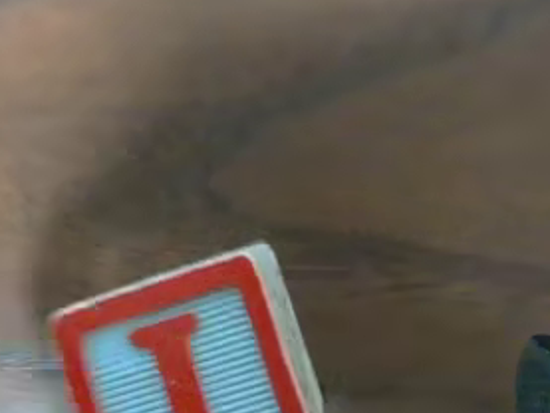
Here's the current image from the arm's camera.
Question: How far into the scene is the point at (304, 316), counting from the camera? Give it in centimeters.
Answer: Around 11.6 cm.

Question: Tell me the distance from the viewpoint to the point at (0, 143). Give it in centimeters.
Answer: The point at (0, 143) sits about 12.1 cm away.

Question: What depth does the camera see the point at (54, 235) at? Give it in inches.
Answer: The camera is 4.7 in from the point at (54, 235).

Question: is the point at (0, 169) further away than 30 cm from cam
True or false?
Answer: False

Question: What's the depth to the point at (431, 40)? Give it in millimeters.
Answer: Close to 116 mm.

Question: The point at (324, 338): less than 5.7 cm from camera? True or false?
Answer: False

